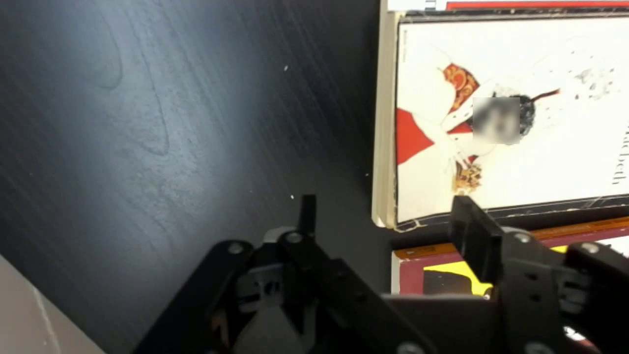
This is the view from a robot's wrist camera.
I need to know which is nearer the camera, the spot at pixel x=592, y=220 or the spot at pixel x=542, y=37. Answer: spot at pixel x=542, y=37
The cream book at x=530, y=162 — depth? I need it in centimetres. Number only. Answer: 20.7
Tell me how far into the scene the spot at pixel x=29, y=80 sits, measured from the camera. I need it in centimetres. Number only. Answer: 16.8
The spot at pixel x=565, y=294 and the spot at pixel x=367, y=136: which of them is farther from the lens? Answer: spot at pixel x=367, y=136
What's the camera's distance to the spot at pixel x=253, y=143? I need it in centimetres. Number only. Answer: 19.5
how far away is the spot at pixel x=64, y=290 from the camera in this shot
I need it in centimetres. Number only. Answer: 21.0
